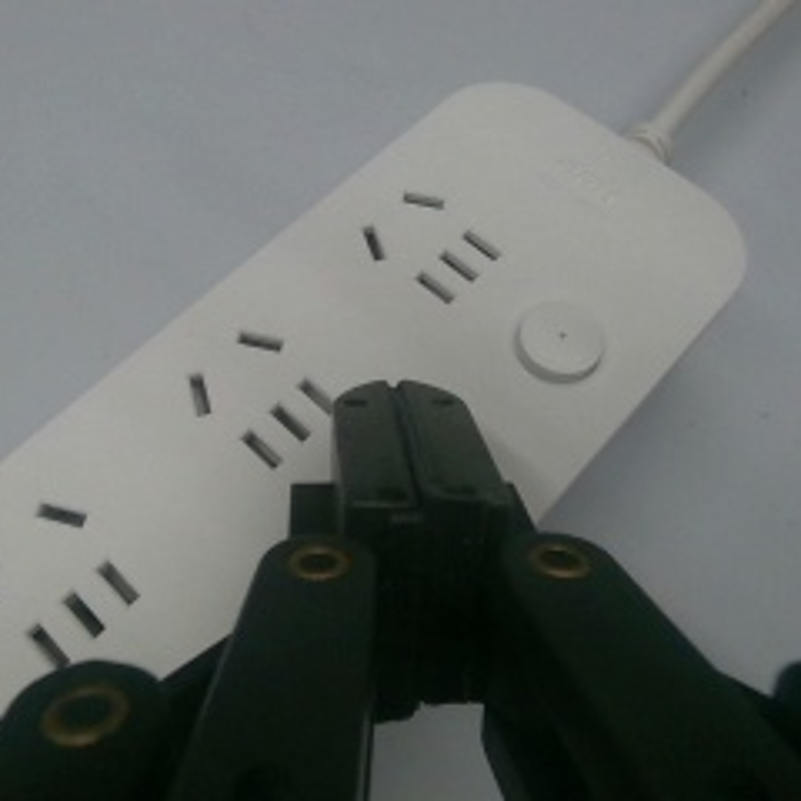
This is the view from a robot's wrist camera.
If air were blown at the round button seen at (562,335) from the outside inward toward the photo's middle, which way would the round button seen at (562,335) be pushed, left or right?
left

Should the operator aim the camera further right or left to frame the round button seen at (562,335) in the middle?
right

